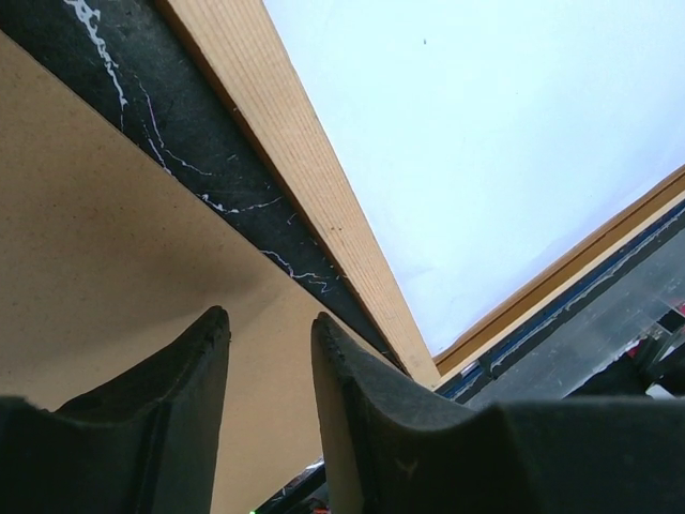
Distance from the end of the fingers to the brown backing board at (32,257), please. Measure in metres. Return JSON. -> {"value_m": 0.070}
